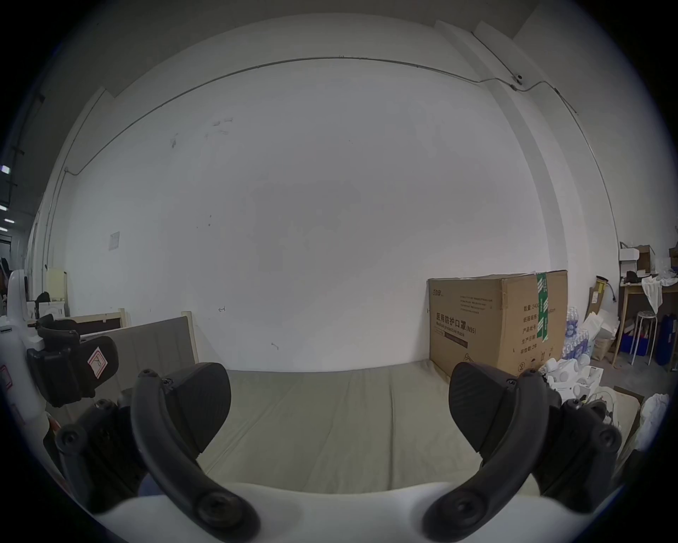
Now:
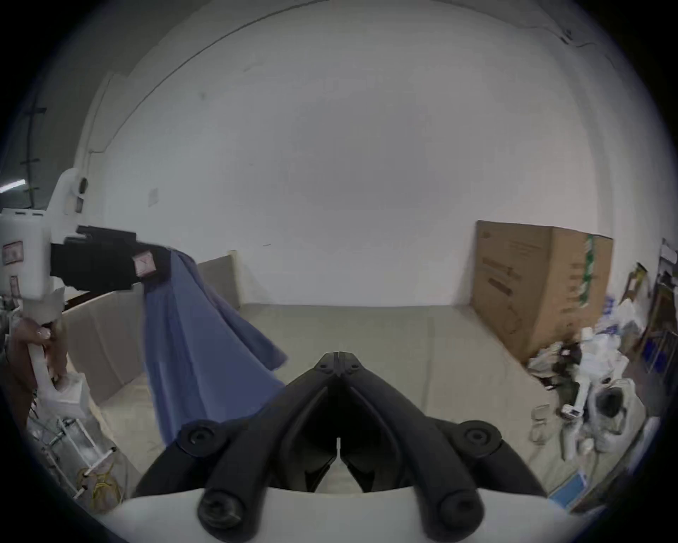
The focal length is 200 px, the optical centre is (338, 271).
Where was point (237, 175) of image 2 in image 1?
[196, 234]
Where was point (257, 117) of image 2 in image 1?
[220, 176]
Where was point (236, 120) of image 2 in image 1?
[201, 176]
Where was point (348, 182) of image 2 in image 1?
[302, 249]
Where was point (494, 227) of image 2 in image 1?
[444, 284]
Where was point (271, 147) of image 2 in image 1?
[231, 209]
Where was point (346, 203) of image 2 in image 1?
[300, 270]
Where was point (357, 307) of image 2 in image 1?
[314, 372]
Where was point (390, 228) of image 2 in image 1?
[343, 293]
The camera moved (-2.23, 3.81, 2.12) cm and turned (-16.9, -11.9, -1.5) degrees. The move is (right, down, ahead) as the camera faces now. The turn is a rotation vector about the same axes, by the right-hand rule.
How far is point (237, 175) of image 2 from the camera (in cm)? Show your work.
In image 1: (196, 234)
Lens distortion: too large to triangulate
Estimated depth ~ 113.8 cm
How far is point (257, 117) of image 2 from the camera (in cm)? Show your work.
In image 1: (220, 176)
Lens distortion: too large to triangulate
Estimated depth ~ 101.4 cm
